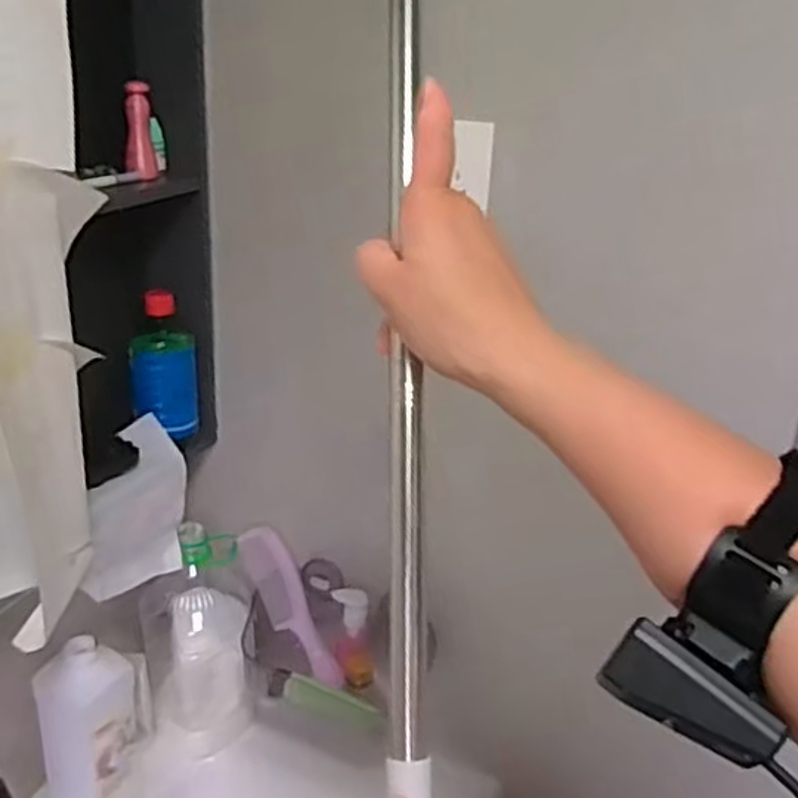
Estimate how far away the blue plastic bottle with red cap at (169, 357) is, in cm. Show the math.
Endpoints: (165, 289), (178, 445)
True size ~ 17.3 cm
Size in the image = sqrt((178 - 165)**2 + (445 - 289)**2) = 157 px
Focal length ~ 880 px
Depth = focal length * true size / size in the image = 880 * 17.3 / 157 = 97.0 cm
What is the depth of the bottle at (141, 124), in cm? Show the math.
Endpoints: (130, 81), (147, 181)
True size ~ 10.3 cm
Size in the image = sqrt((147 - 130)**2 + (181 - 81)**2) = 101 px
Depth = focal length * true size / size in the image = 880 * 10.3 / 101 = 89.7 cm
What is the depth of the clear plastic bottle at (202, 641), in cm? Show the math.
Endpoints: (192, 524), (199, 758)
True size ~ 28.4 cm
Size in the image = sqrt((199 - 192)**2 + (758 - 524)**2) = 234 px
Depth = focal length * true size / size in the image = 880 * 28.4 / 234 = 106.8 cm
